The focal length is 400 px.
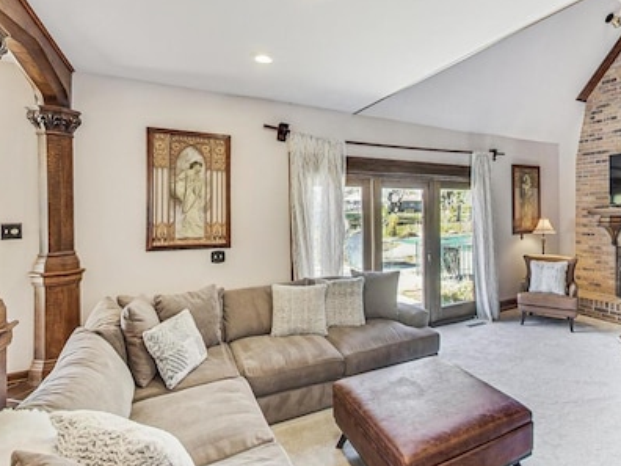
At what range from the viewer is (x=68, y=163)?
355 centimetres

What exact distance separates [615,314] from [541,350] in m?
1.86

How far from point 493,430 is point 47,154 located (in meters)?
3.63

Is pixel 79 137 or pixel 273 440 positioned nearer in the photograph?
pixel 273 440

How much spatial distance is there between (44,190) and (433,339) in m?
3.34

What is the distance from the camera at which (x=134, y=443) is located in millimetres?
1177

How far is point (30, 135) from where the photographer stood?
364cm

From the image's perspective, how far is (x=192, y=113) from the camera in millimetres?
3966

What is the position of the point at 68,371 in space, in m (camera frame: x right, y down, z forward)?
(-1.02, 0.60, 1.92)

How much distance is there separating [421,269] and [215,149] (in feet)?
9.08

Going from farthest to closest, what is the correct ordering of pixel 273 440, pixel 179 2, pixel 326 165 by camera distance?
pixel 326 165
pixel 179 2
pixel 273 440

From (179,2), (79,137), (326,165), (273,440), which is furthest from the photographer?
(326,165)

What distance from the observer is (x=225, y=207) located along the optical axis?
4.05m

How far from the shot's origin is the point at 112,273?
3.77 metres

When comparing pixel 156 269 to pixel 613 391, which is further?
pixel 156 269

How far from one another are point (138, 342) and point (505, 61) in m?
4.47

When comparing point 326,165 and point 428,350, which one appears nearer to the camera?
point 428,350

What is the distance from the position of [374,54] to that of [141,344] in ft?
8.02

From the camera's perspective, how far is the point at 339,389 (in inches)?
93.2

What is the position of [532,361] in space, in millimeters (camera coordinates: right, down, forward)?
(2193, 1266, 3609)

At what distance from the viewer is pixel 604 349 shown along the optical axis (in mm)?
3773

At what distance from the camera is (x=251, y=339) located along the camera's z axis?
3.28m

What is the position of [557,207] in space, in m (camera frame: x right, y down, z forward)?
(3.84, -0.39, 5.71)
